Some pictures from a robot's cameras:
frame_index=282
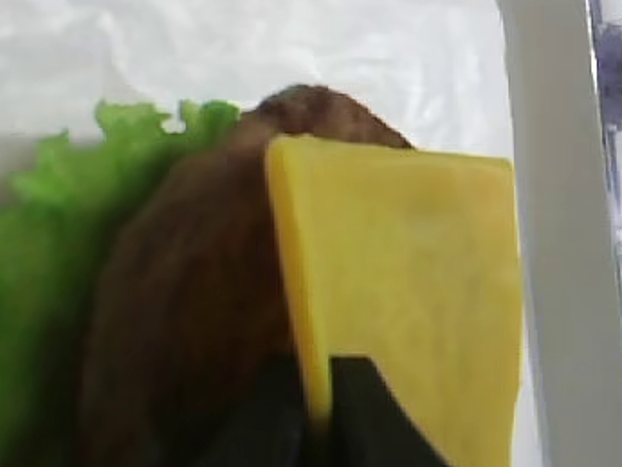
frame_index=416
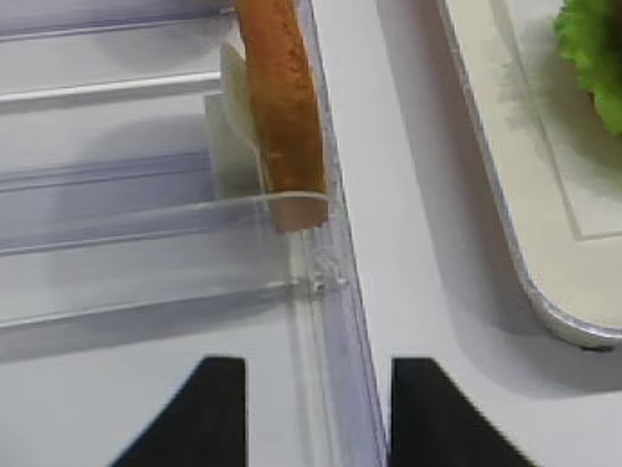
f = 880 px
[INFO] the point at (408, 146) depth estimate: 14.0 in
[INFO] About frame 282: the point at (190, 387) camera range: 4.7 in
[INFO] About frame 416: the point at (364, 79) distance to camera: 14.8 in
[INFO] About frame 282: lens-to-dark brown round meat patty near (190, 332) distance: 4.7 in
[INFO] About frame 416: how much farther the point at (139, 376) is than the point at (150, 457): 8.6 in
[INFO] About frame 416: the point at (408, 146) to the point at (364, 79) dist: 1.6 in
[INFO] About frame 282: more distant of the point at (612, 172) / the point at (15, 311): the point at (612, 172)
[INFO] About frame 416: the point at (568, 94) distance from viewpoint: 14.3 in
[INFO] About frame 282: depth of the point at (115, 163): 5.3 in
